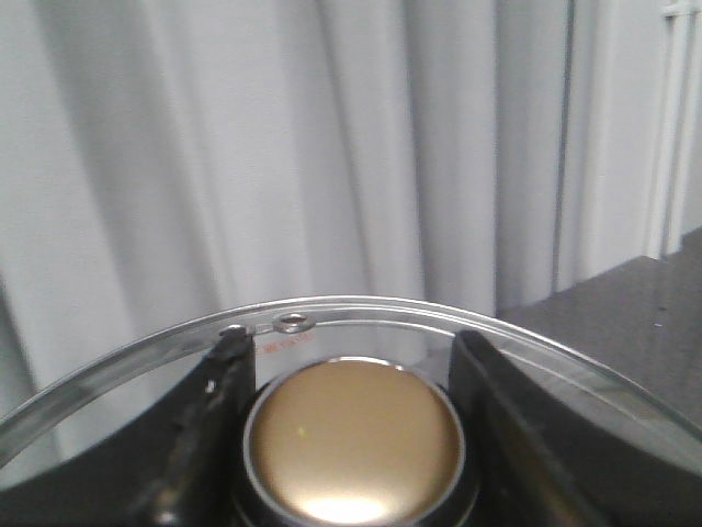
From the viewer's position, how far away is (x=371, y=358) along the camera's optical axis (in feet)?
0.348

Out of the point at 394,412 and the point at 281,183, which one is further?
the point at 281,183

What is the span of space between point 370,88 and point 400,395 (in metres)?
0.459

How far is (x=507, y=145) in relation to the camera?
67.7cm

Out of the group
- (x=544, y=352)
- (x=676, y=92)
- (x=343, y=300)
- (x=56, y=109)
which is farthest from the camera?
(x=676, y=92)

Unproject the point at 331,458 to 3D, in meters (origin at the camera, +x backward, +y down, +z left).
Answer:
(-0.088, 0.035, 0.003)

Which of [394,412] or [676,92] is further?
[676,92]

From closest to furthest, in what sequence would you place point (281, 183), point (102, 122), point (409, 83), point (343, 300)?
point (343, 300) → point (102, 122) → point (281, 183) → point (409, 83)

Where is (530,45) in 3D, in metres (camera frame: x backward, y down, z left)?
(-0.629, -0.226, -0.206)

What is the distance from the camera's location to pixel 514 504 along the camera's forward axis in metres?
0.079

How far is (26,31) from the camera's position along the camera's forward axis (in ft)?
1.142

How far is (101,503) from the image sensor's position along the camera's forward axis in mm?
61

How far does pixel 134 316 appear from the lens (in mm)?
451

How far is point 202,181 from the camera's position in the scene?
0.481 metres

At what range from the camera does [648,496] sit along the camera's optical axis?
62 mm

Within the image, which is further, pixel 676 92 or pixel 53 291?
pixel 676 92

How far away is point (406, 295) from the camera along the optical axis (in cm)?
61.4

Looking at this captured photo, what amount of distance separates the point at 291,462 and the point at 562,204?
71.7 cm

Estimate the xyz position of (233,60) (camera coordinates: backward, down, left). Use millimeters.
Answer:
(-432, -143, 94)

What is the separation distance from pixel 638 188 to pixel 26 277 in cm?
77.3

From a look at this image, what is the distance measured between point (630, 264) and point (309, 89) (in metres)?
0.619

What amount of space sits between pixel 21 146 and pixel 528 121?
0.536 metres

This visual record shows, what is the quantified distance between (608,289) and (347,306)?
2.126 feet
